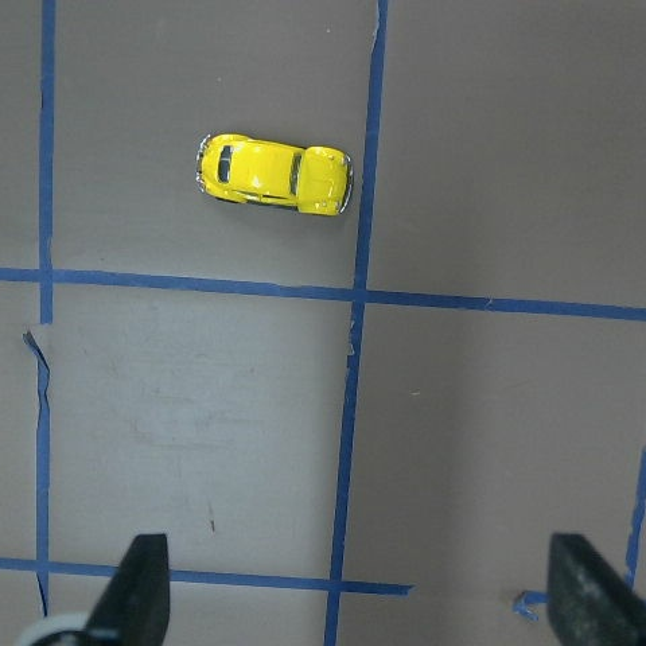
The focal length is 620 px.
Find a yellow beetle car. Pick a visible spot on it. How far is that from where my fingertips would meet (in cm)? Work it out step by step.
Where the fingertips would meet: at (353, 548), depth ≈ 16.0 cm
Yellow beetle car: at (240, 168), depth ≈ 44.8 cm
Forward = object depth − fingertip depth = 44.8 − 16.0 = 28.8 cm
Right of the fingertips ≈ -6.0 cm
Down from the fingertips ≈ -16.9 cm
Straight-line distance = √(forward² + right² + down²) = √(28.8² + (-6.0)² + (-16.9)²) = 33.9 cm
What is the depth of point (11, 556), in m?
0.512
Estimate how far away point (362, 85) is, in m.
0.473
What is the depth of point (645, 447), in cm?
50.1
